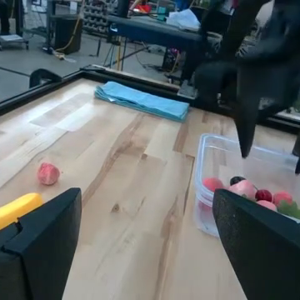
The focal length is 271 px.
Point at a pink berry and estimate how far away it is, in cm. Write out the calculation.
Location: (48, 173)
Endpoints: (44, 185), (51, 164)
Apparent span = √((51 − 44)² + (185 − 164)²) = 22 px
Physical span ≈ 3.0 cm
Depth = focal length × physical span / apparent span = 271 × 3.0 / 22 = 37.0 cm
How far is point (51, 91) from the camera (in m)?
0.660
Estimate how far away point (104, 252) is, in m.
0.284
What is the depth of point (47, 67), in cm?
324.5
